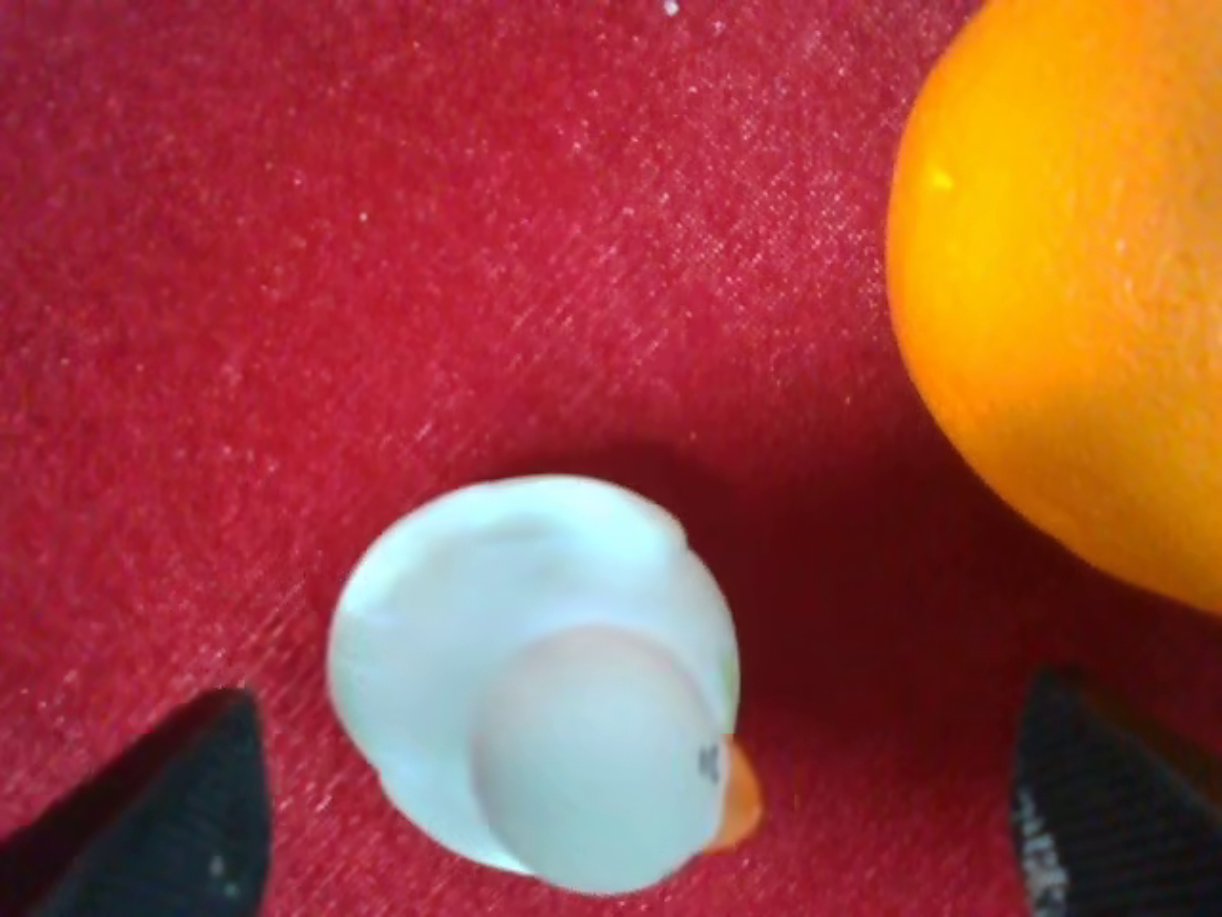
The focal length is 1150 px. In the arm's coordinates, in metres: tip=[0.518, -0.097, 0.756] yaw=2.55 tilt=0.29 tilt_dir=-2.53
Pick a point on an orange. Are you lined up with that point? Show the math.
Orange: pixel (1070, 287)
Where the gripper would land: (653, 748)
Gap right in the picture ~ 0.030 m
Gap up in the picture ~ 0.047 m
Picture right, in the arm's axes = (cos(yaw), sin(yaw)) = (cos(2.55), sin(2.55)) = (-0.830, 0.558)
Picture up, in the arm's axes = (-sin(yaw), cos(yaw)) = (-0.558, -0.830)
Move = gap right * picture right + gap up * picture up = 0.030 * (-0.830, 0.558) + 0.047 * (-0.558, -0.830) = (-0.051, -0.022) m
New position = tip + move = (0.518, -0.097) + (-0.051, -0.022) = (0.467, -0.119) m
Length of the move = sqrt((-0.051)**2 + (-0.022)**2) = 0.056 m
Lined up (within 0.02 m)? 0.056 >= 0.02, so no
